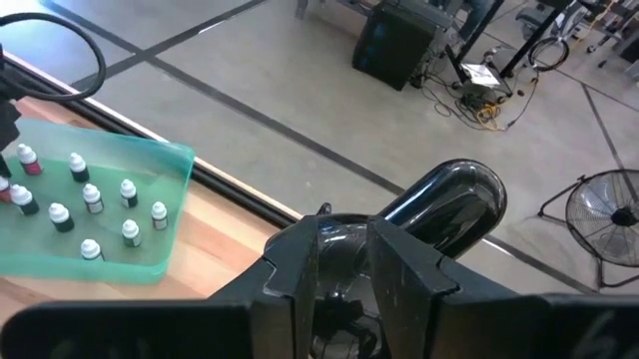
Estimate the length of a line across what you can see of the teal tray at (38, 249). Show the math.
Real size: about 19.2 cm
Opposite edges: (89, 279), (101, 132)
Size in pixels = sqrt((101 - 89)^2 + (279 - 132)^2) = 147 px
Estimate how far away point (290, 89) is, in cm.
220.8
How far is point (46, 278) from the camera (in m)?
0.37
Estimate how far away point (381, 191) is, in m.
1.85
